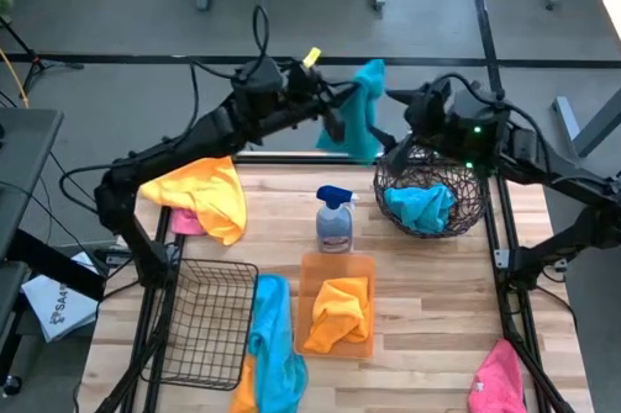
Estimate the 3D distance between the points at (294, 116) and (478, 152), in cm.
30.3
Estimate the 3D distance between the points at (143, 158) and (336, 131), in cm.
32.1
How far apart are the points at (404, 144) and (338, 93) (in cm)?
15.0
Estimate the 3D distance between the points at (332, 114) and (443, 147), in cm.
18.7
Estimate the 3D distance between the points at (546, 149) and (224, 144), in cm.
49.8
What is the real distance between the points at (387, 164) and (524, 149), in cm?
20.0
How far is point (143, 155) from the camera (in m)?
0.65
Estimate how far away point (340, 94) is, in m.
0.69
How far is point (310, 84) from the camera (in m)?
0.63
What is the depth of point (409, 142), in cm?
65.2
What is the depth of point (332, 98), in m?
0.67
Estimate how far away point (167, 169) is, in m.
0.66
